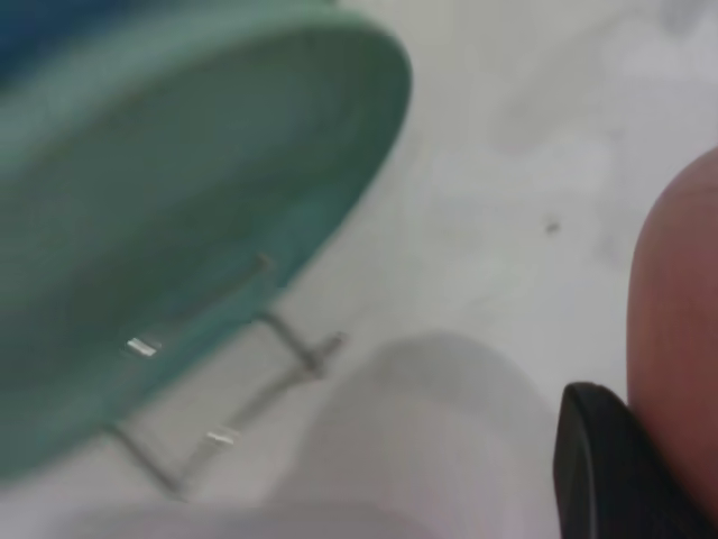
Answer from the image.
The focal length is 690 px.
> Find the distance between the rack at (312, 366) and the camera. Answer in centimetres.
~32.7 cm
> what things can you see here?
a curved green object, a thin metal wire frame, a pale surface, a bit of dark blue in the top left corner, and a pinkish rounded shape with a black part on the right.
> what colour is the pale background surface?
it's a whitish grey.
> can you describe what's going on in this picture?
it's a blurry close-up of a rounded green thing with a thin metal wire frame by its edge, against a pale, slightly marked surface. a reddish-pink rounded shape with a dark part below it pokes in from the right, and there are soft shadows near the bottom.
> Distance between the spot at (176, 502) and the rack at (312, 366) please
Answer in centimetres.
~8.3 cm
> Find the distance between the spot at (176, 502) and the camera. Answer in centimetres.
~29.5 cm
